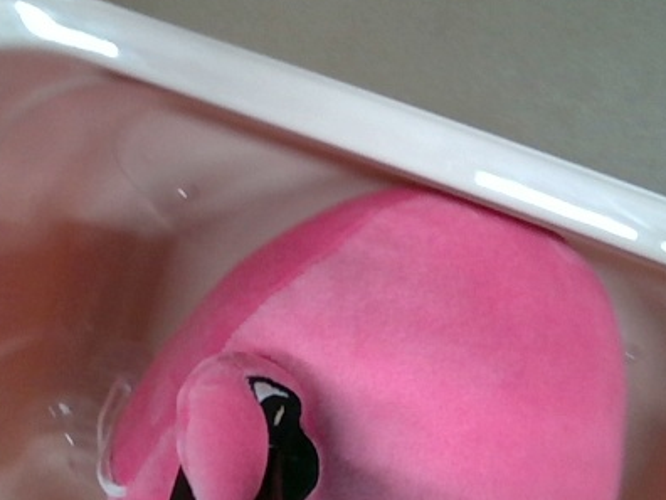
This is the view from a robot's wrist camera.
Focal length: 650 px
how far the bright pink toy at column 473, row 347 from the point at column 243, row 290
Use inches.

2.4 in

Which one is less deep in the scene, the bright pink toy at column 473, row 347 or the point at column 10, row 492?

the bright pink toy at column 473, row 347

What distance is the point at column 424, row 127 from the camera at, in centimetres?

14.0 cm

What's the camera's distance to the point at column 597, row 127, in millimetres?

274 mm

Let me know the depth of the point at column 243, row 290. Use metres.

0.164 m

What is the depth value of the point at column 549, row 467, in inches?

7.0 in

